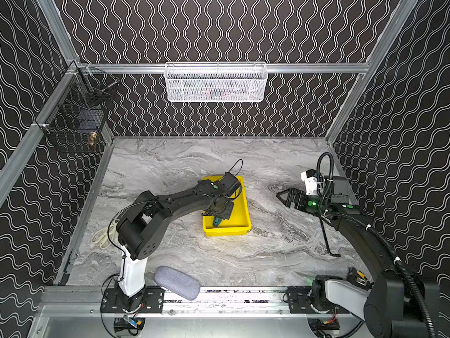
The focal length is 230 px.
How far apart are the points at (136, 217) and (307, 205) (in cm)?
53.5
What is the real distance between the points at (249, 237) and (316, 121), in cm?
70.3
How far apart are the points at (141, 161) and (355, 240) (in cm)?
91.5
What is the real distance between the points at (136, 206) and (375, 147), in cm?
92.5
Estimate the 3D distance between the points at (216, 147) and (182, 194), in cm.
63.6
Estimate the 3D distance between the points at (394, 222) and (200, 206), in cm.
71.8
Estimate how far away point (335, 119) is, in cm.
117.4
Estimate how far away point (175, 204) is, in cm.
54.6
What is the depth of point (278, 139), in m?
1.238
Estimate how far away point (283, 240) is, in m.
0.889
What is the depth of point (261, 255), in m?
0.852
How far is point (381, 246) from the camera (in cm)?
48.8
